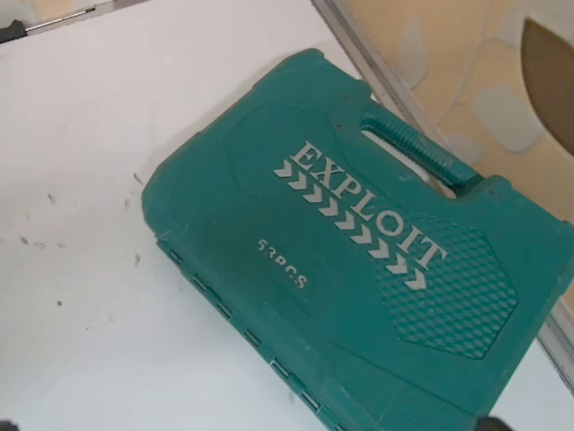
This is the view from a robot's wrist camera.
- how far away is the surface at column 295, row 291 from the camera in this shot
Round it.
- Around 11 inches
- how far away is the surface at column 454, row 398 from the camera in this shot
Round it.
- Around 10 inches
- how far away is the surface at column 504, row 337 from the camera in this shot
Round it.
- Around 11 inches
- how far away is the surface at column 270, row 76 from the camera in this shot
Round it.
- Around 14 inches
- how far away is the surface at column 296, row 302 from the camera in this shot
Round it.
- Around 11 inches
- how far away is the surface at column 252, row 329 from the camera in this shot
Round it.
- Around 11 inches
